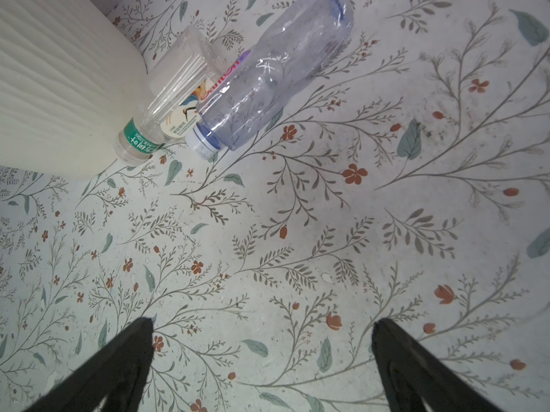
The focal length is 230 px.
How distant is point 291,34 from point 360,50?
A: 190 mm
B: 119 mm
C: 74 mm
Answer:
C
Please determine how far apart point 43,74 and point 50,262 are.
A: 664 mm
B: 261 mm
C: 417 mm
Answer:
B
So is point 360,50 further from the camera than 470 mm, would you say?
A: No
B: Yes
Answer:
A
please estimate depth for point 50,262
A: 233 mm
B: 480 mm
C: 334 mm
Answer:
C
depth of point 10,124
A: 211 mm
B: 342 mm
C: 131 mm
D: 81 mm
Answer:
A
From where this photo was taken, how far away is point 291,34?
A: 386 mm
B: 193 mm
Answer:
B
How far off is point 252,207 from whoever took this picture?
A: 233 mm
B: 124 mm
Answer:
A
